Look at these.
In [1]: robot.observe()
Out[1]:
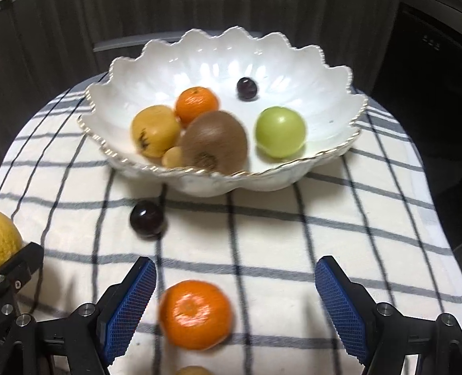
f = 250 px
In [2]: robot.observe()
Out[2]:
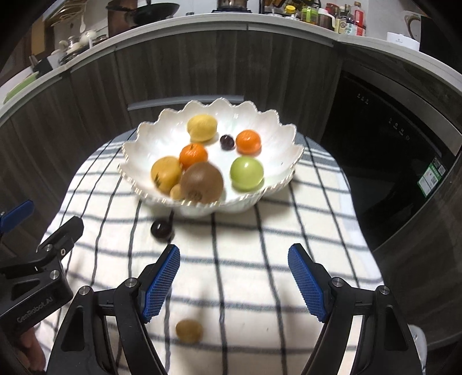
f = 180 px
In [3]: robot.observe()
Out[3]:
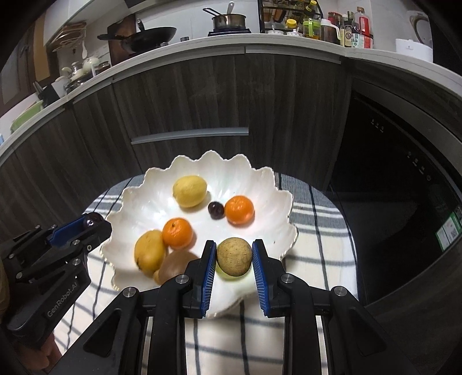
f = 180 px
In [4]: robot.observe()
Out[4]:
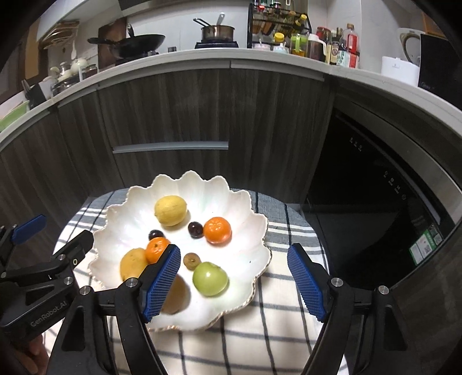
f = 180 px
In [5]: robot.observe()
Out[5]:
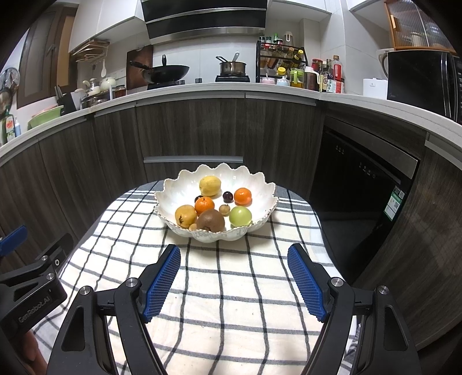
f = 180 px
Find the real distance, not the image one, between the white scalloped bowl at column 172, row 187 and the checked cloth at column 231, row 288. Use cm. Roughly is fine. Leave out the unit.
30
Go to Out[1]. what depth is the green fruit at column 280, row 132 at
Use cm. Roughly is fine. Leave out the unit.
20
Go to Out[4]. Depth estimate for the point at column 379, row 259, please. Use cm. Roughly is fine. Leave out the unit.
32
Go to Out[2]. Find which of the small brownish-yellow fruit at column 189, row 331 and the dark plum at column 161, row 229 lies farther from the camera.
dark plum
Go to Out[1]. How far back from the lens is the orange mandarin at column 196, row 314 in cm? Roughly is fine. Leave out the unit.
12
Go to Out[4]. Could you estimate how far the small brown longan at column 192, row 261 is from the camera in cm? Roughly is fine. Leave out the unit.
25
